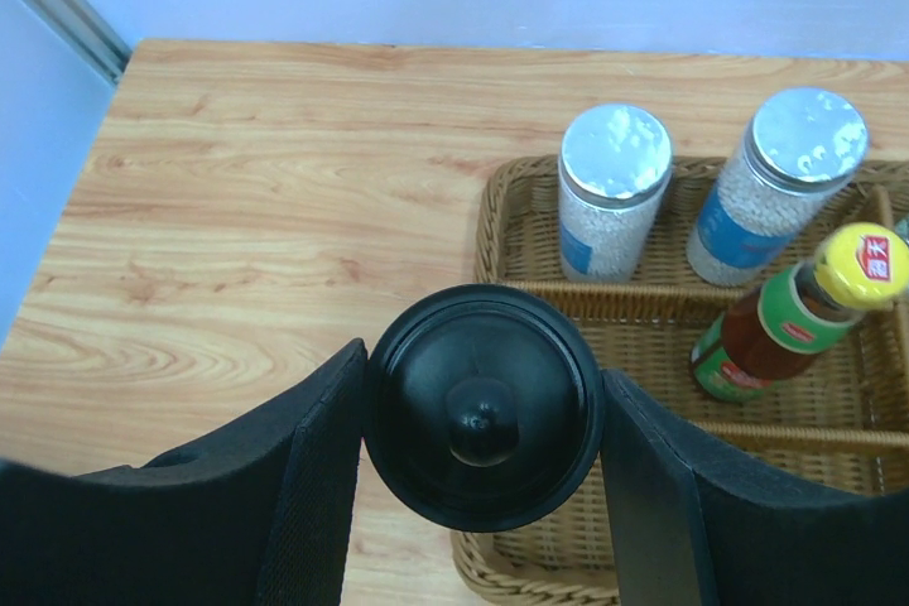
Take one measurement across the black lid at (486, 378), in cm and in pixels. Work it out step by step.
Real size: about 6.0 cm
Edges: (477, 530), (493, 286)
Size in pixels = sqrt((493 - 477)^2 + (530 - 286)^2) = 245 px
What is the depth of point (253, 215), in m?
0.48
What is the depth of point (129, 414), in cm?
42.3
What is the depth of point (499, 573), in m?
0.31
